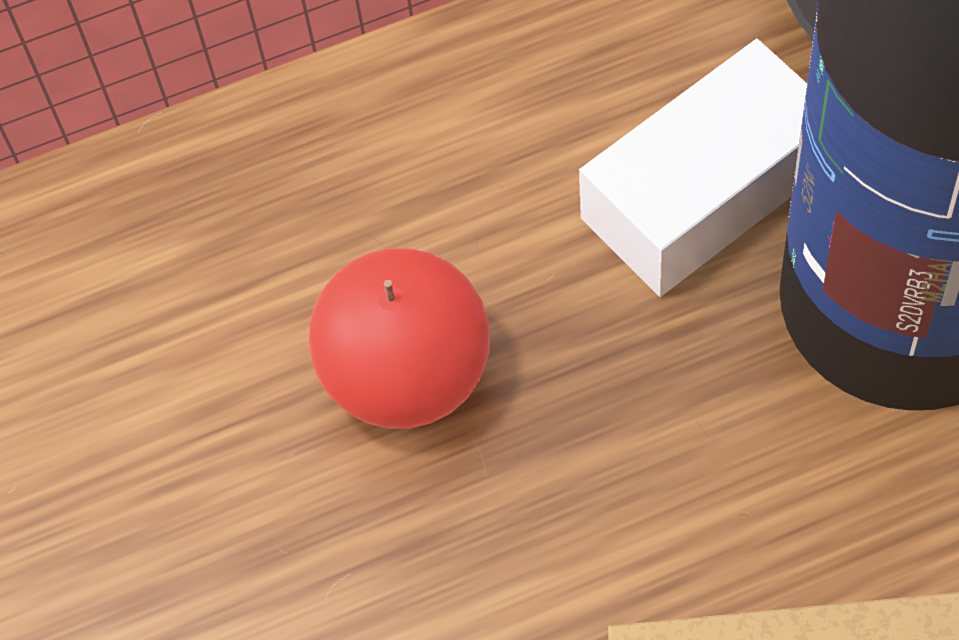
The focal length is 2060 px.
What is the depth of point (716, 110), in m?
0.708
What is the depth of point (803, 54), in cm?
75.7
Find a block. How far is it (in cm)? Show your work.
Location: (698, 169)
Endpoints: (662, 109), (751, 226)
Size in the image = √((751 − 662)² + (226 − 109)²) = 147 px
Real size ≈ 5.2 cm
Distance = focal length × real size ÷ size in the image = 2060 × 5.2 ÷ 147 = 72.9 cm
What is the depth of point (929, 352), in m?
0.650
